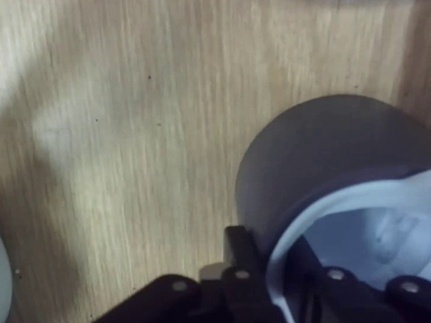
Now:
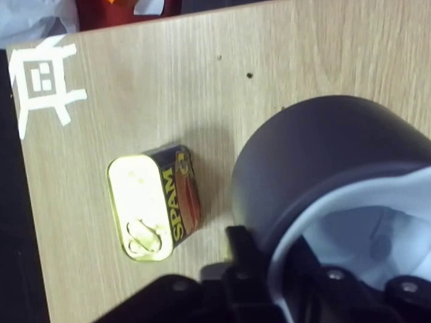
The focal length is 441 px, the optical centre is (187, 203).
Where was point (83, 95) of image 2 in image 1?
out of view
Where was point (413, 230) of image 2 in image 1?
moved
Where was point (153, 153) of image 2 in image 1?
out of view
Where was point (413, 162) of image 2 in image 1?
moved
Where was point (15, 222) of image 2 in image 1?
out of view
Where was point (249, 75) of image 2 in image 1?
out of view
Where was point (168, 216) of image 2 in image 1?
out of view
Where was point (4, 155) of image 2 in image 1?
out of view
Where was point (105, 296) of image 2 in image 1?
out of view
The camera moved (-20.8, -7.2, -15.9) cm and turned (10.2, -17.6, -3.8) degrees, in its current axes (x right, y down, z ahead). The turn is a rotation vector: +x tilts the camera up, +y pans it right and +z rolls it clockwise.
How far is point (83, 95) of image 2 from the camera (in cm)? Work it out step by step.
Match in image 1: out of view, so can't triangulate
Depth by eye: about 50.5 cm
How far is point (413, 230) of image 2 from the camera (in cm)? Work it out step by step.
Match in image 1: it moved, so can't triangulate
Depth by eye: about 16.8 cm
